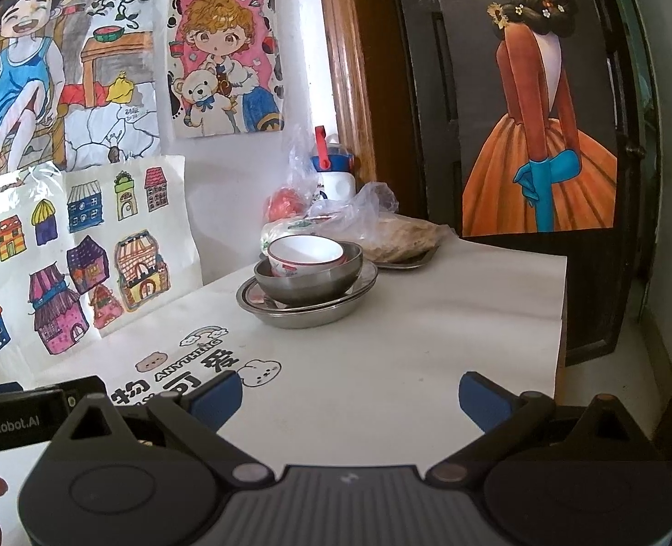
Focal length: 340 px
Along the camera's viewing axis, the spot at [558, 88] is 28.5 inches out.
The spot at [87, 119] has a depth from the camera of 12.9 inches.
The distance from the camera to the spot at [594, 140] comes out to 30.3 inches.
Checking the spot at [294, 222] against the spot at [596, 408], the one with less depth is the spot at [596, 408].
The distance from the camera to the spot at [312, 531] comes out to 1.5 inches.
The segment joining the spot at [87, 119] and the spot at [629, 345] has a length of 72.3 inches.
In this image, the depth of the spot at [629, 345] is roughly 41.0 inches.
